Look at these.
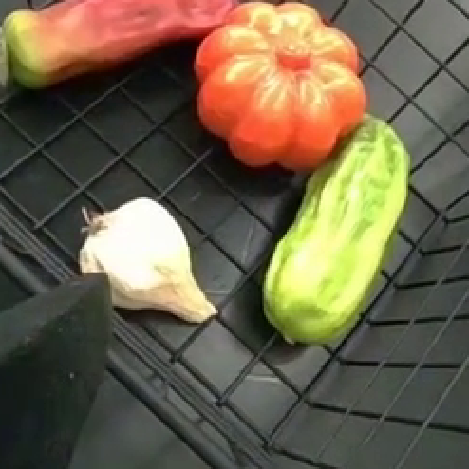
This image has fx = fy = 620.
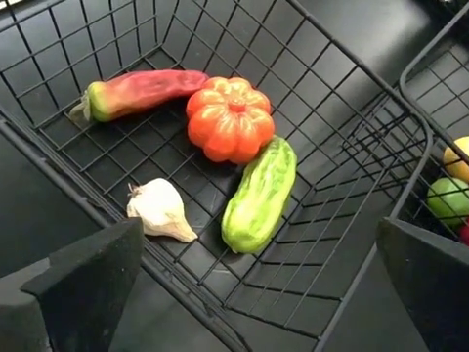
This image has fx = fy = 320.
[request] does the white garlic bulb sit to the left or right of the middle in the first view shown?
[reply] left
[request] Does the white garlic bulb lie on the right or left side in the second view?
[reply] left
